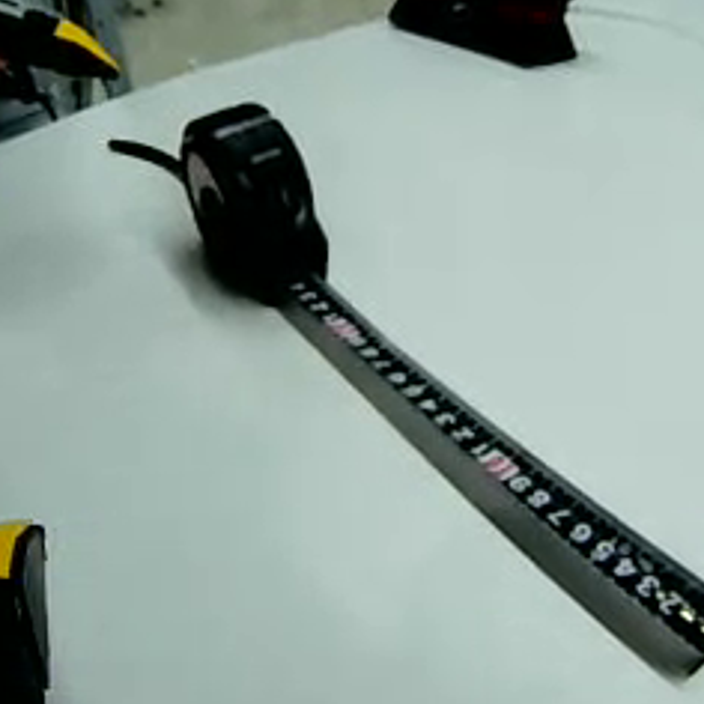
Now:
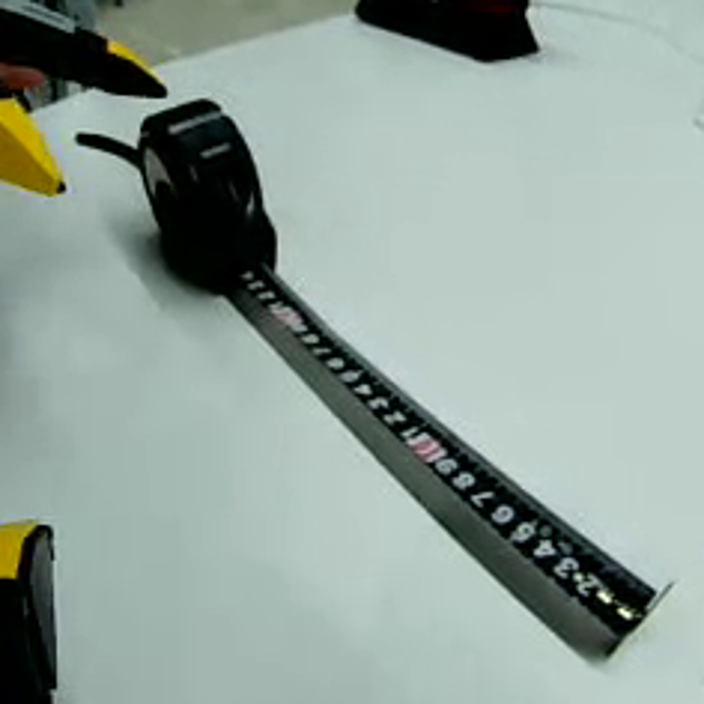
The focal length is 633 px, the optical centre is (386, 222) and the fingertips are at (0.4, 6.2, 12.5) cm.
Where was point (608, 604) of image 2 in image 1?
[691, 622]
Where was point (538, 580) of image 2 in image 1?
[618, 597]
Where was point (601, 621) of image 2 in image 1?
[685, 640]
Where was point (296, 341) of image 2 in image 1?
[353, 354]
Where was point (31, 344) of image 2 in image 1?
[63, 352]
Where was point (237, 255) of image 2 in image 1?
[286, 265]
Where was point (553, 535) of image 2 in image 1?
[632, 552]
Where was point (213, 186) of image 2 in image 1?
[264, 192]
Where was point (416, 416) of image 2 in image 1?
[485, 432]
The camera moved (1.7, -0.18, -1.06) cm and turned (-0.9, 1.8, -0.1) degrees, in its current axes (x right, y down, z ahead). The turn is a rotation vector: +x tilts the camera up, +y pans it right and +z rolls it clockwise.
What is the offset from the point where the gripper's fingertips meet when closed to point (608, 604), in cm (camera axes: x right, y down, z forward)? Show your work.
Match in image 1: (691, 622)
Lens distortion: too large to triangulate
Estimated depth ≈ 16.3 cm
Right of the camera ≈ 6.9 cm
Down from the camera ≈ 11.9 cm
From the fingertips = (right, down, depth) − fingertips = (6.9, 11.9, 16.3) − (0.4, 6.2, 12.5) = (6.5, 5.7, 3.8) cm
Between the fingers? no
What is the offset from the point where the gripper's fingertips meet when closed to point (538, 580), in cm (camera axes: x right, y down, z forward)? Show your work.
Match in image 1: (618, 597)
Lens distortion: too large to triangulate
Estimated depth ≈ 17.7 cm
Right of the camera ≈ 4.9 cm
Down from the camera ≈ 11.6 cm
From the fingertips = (right, down, depth) − fingertips = (4.9, 11.6, 17.7) − (0.4, 6.2, 12.5) = (4.5, 5.4, 5.2) cm
Between the fingers? no
